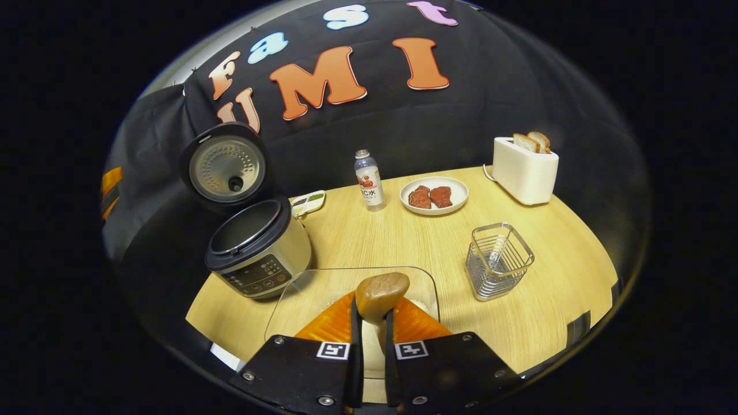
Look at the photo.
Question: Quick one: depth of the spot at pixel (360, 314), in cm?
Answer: 9.8 centimeters.

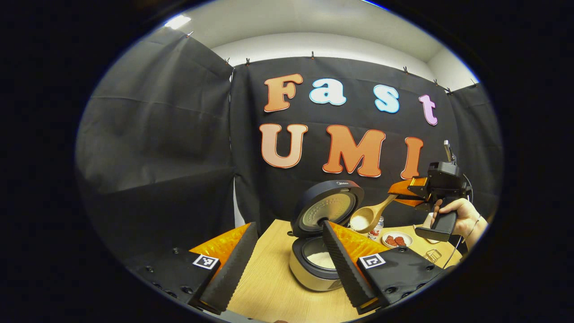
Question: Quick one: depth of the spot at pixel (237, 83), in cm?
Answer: 91.8 centimeters.

